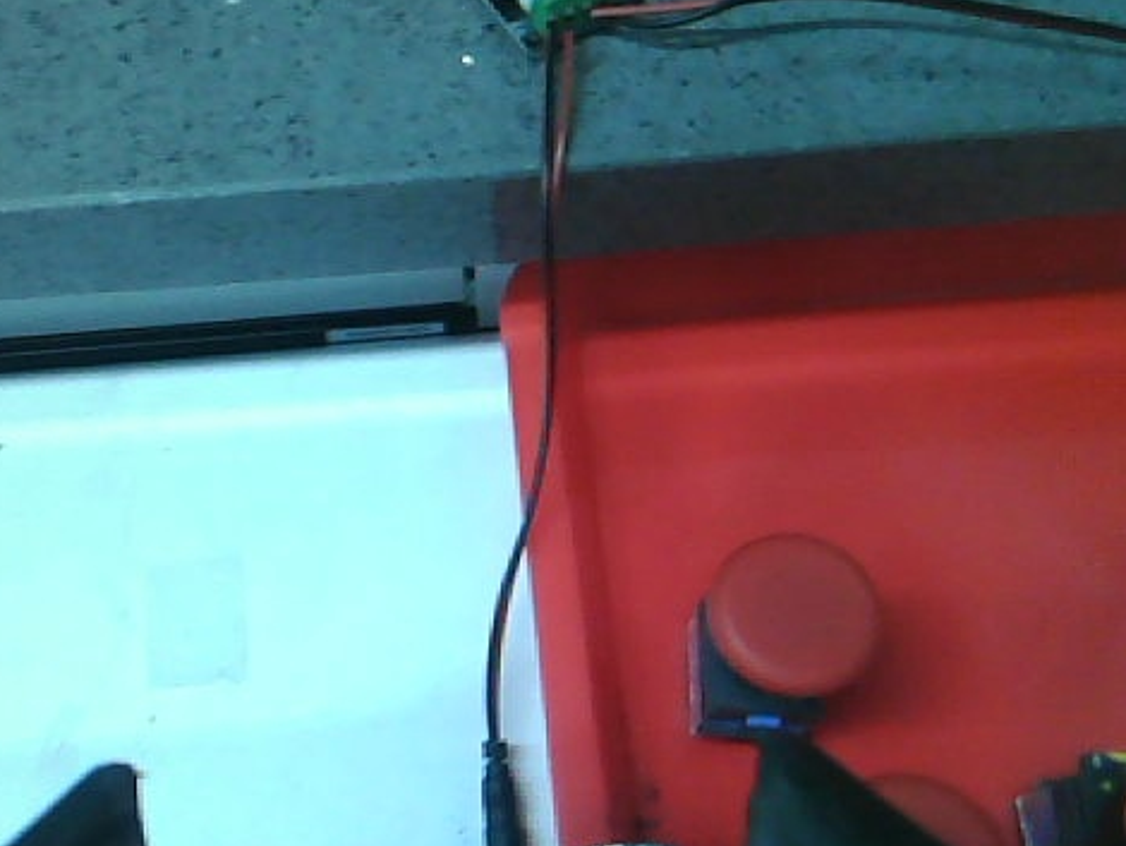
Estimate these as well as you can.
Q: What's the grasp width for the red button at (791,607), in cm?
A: 3.7 cm
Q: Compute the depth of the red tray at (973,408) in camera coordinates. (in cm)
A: 35.8 cm
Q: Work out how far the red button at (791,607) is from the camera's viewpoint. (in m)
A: 0.263 m
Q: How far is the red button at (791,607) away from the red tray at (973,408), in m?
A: 0.137 m
